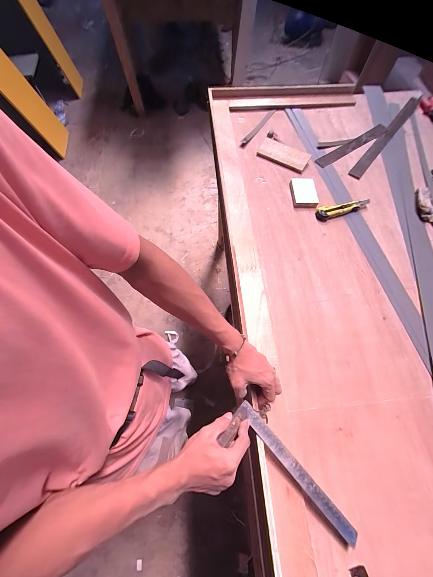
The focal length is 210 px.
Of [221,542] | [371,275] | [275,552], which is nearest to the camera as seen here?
[275,552]

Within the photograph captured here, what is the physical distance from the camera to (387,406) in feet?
1.578

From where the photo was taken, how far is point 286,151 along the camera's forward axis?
79.4cm

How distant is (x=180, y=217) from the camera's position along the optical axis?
1769mm

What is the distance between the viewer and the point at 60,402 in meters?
0.240

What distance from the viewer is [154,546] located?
99.1 centimetres

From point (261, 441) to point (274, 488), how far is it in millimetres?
90

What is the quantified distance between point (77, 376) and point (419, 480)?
67.5cm

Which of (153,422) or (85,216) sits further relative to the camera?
(153,422)

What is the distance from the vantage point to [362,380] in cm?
50.1

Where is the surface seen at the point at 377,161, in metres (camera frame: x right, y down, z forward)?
(0.629, -0.497, 0.816)

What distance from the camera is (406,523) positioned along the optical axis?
40.5 centimetres

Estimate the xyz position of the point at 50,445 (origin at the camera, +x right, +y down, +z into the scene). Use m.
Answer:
(-0.194, 0.184, 0.246)

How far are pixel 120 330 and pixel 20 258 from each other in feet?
0.549

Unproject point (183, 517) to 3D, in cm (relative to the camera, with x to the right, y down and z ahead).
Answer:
(-16.1, 112.8, 103.1)

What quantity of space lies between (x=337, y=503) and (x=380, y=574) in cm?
11.7

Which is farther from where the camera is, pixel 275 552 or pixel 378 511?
pixel 378 511

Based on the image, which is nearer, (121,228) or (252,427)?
(121,228)

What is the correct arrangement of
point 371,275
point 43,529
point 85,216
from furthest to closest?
point 371,275
point 43,529
point 85,216

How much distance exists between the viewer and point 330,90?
1.024 meters

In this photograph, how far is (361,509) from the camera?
0.410 m

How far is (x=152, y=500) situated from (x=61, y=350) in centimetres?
26.3

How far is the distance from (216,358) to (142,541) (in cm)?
89.7
